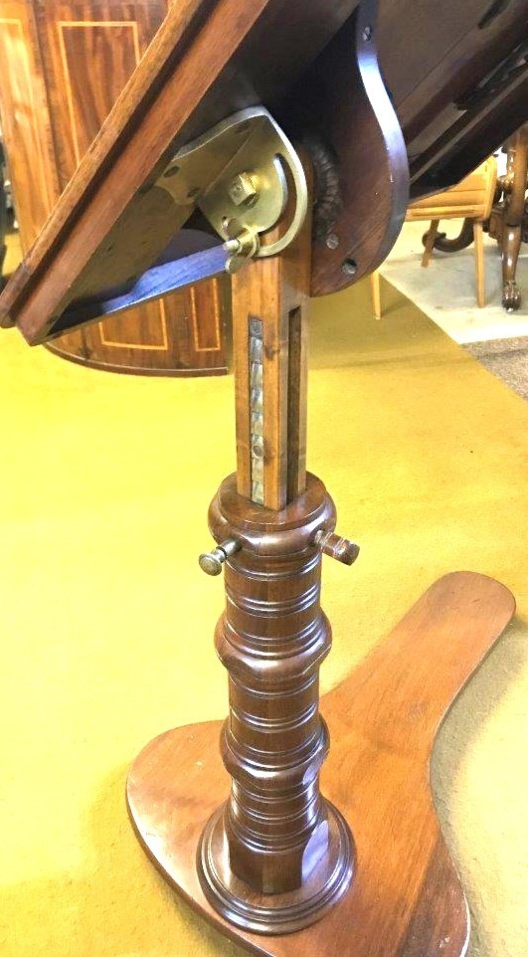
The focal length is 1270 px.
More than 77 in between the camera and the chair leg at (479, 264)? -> yes
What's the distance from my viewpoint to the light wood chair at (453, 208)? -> 332.9 cm
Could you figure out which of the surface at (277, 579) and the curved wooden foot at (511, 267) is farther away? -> the curved wooden foot at (511, 267)
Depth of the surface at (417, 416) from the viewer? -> 292.2 cm
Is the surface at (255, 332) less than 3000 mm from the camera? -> yes
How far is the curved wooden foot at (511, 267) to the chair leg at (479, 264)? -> 8.8 cm
